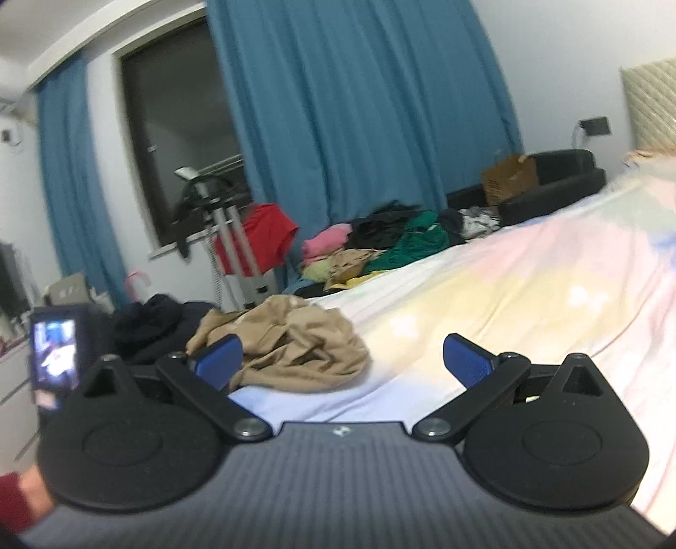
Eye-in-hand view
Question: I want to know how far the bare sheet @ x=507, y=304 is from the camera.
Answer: From the viewpoint of this photo, the bare sheet @ x=507, y=304 is 0.43 metres away.

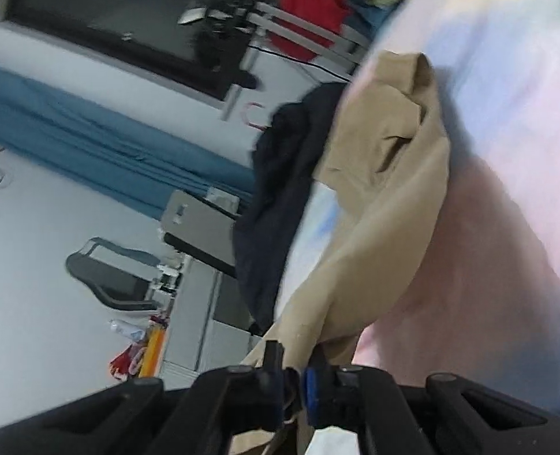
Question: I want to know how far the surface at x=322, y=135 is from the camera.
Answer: From the viewpoint of this photo, the surface at x=322, y=135 is 0.89 metres away.

